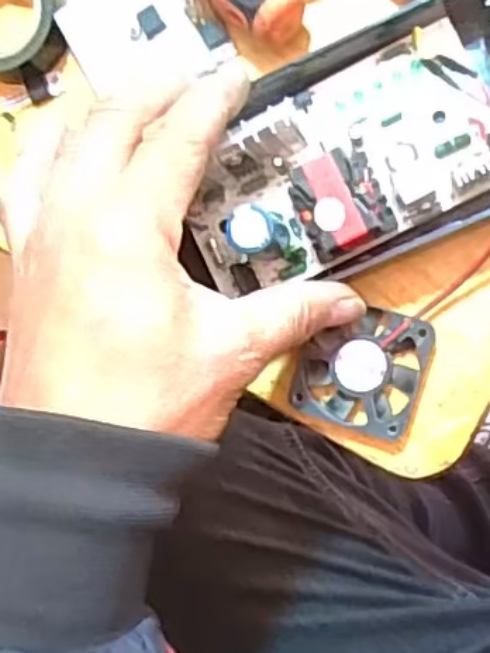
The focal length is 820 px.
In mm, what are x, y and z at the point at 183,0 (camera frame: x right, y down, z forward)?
(-23, -129, 345)

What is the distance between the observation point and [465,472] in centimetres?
66.7

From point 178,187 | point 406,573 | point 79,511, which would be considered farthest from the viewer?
point 406,573

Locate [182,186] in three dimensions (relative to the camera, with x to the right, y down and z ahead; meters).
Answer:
(-0.019, -0.045, 0.277)

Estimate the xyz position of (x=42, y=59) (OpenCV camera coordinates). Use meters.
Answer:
(-0.083, -0.111, 0.371)

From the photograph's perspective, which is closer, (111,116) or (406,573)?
(111,116)

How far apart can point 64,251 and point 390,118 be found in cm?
13.9

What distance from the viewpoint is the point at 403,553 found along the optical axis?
1.484 ft

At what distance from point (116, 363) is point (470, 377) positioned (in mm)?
148

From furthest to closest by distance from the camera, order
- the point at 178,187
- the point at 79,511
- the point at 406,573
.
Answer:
the point at 406,573, the point at 178,187, the point at 79,511

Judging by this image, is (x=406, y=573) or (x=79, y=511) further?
(x=406, y=573)

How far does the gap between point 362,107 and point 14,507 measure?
194 millimetres

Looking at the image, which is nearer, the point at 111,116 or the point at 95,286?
the point at 95,286

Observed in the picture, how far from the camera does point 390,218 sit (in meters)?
0.32

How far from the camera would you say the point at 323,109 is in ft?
1.09

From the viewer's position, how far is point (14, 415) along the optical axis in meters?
0.25

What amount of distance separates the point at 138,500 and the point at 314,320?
92 mm

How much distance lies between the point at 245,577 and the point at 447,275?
201mm

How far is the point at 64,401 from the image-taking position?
255 mm

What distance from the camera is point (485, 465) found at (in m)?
0.67

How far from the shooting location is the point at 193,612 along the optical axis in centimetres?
43.5

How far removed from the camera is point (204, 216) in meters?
0.34

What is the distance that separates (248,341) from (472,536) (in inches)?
16.66
